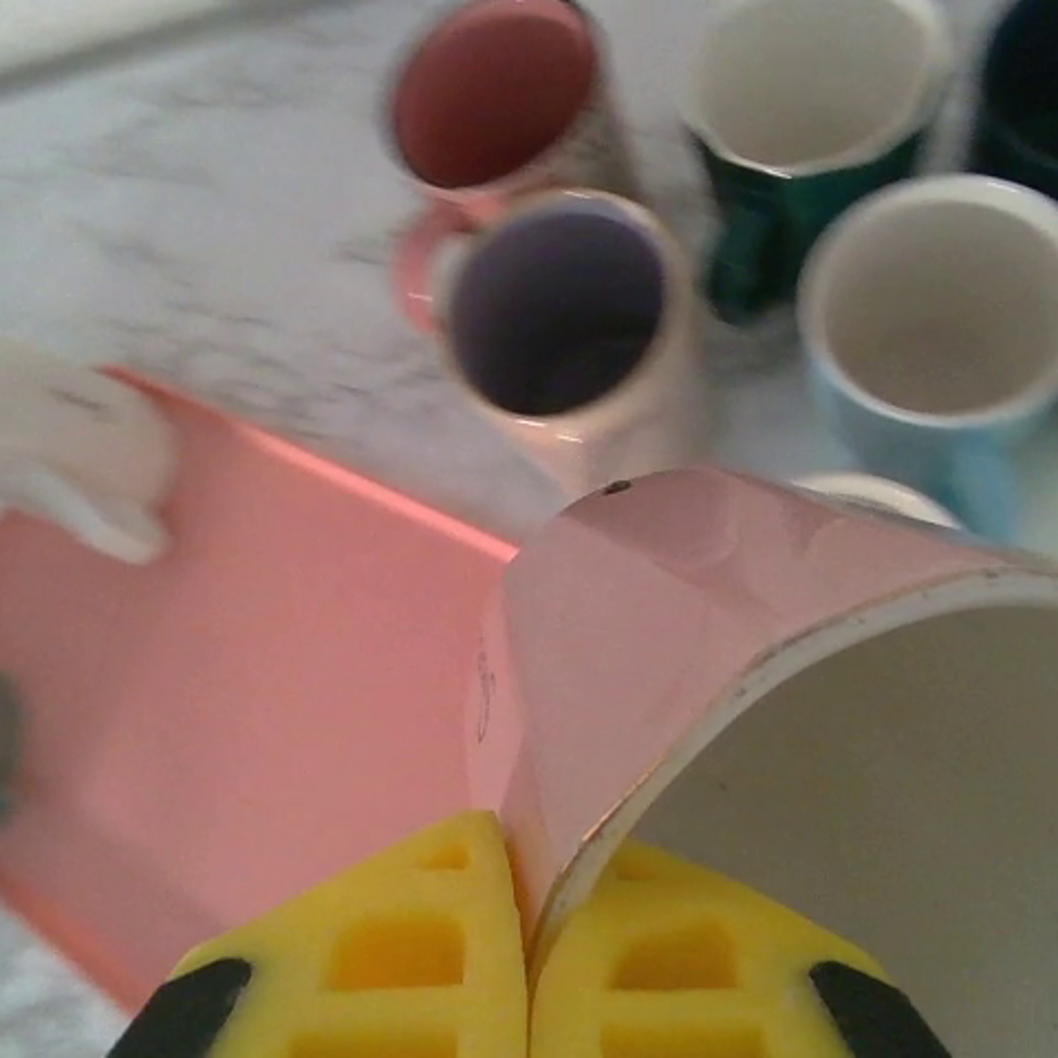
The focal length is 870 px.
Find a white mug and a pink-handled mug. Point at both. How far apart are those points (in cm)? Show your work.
White mug: at (16, 424), depth ≈ 38.4 cm
Pink-handled mug: at (501, 111), depth ≈ 35.9 cm
Gap across the image ≈ 25.1 cm
Depth gap = 38.4 - 35.9 = 2.5 cm
Straight-line distance = √(gap across the image² + depth gap²) = √(25.1² + 2.5²) = 25.2 cm
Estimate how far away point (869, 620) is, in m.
0.068
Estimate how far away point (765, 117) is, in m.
0.316
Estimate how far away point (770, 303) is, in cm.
33.3
